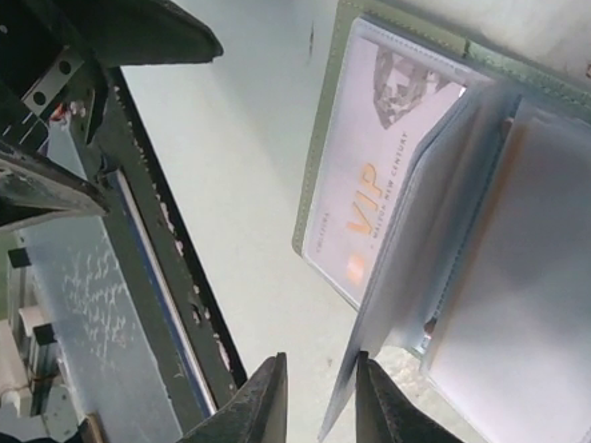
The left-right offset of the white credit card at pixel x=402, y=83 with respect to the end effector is 25 millimetres right.
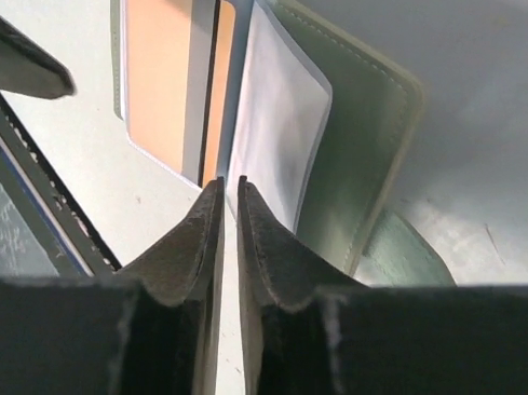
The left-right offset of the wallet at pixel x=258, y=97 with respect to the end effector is 10 millimetres right.
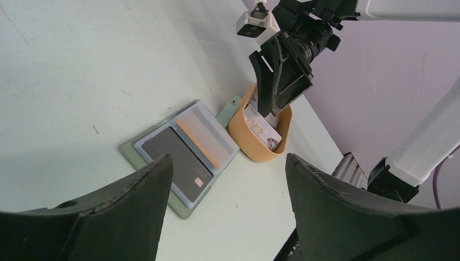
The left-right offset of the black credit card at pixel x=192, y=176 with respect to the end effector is 44 millimetres left.
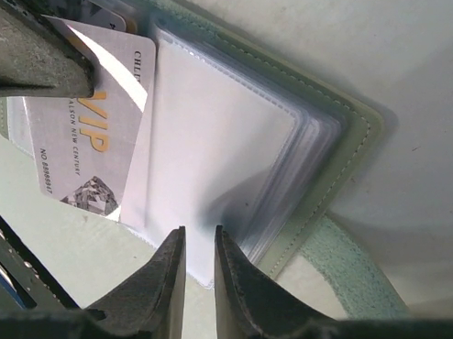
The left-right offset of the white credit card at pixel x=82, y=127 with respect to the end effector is 45 millimetres left.
